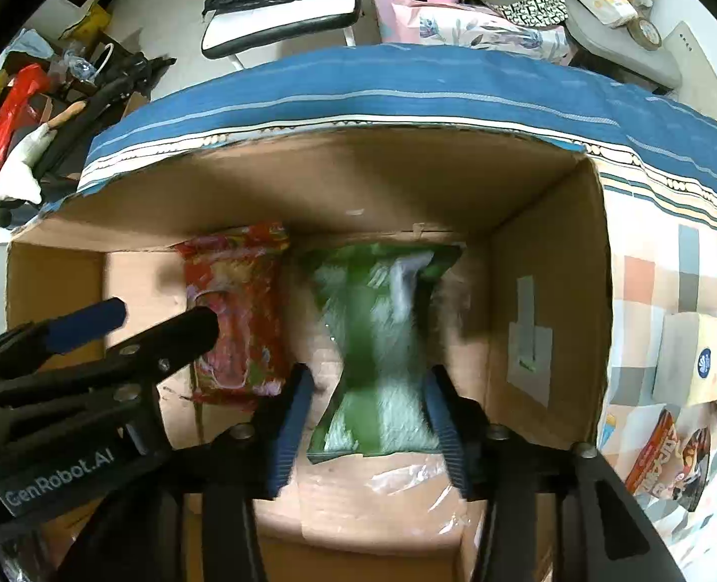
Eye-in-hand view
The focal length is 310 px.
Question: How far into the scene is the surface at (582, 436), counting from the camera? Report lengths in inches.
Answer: 2.6

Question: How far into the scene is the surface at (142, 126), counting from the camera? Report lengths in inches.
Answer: 8.3

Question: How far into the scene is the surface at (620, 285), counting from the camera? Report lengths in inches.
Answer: 5.8

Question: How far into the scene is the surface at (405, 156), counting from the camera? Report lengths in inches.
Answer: 3.2

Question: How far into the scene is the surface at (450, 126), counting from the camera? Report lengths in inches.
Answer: 2.7

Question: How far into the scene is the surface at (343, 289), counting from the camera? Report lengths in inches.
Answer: 5.2

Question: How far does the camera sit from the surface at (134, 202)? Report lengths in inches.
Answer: 4.1

